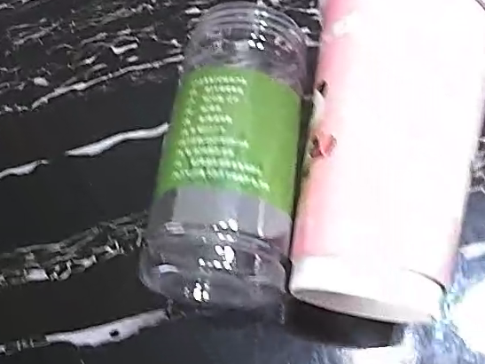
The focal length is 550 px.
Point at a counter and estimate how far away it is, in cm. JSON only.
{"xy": [44, 114], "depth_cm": 29.0}
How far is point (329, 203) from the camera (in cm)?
19.7
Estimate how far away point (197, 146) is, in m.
0.21
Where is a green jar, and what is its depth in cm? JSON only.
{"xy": [226, 159], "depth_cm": 20.7}
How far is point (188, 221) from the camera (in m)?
0.20
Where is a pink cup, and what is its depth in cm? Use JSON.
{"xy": [391, 141], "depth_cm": 19.2}
